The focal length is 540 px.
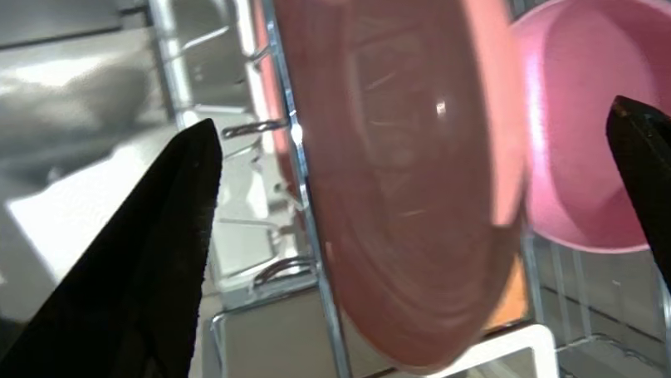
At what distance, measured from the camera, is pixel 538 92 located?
0.303 metres

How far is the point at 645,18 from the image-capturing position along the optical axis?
23.7 cm

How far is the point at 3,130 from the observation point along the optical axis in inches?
27.78

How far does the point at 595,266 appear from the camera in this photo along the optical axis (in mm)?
502

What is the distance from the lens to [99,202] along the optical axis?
72.2cm

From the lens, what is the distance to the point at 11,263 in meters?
0.731

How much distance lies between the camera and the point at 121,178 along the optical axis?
2.367ft
